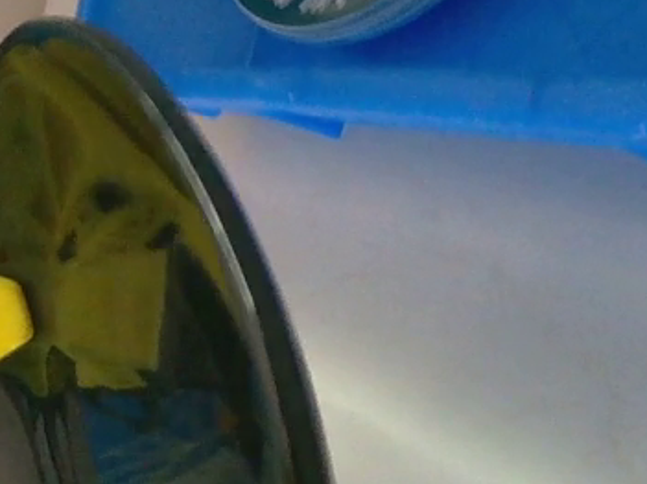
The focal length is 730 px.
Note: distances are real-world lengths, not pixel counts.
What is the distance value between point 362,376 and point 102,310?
0.18 meters

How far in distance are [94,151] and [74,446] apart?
0.07m

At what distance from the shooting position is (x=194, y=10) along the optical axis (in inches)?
14.14

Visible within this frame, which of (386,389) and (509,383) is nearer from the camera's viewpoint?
(509,383)

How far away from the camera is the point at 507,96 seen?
15.7 cm

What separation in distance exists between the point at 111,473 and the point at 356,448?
17.0cm

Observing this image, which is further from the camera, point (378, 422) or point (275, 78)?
point (378, 422)

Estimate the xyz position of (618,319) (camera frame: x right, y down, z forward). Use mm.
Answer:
(91, 25, 232)

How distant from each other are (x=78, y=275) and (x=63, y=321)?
0.02 m

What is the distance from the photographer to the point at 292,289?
0.35 m

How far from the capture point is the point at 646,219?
9.11 inches

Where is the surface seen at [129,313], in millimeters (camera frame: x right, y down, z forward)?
(-37, 14, 134)

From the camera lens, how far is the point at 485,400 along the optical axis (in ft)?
0.86

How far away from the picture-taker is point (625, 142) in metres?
0.14

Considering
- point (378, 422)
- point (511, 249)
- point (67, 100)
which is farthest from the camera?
point (378, 422)

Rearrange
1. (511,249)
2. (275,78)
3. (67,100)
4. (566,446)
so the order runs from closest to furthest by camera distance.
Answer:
(67,100)
(275,78)
(566,446)
(511,249)

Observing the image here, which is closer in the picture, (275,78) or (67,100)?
(67,100)

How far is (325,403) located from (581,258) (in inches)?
5.11

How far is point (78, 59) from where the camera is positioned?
0.359 feet

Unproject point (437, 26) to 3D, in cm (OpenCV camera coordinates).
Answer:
(4.4, -8.4, 29.6)

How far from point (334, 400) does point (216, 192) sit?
24.9cm

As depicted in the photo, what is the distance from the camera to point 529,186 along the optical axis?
262 millimetres

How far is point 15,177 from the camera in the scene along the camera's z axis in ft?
0.49
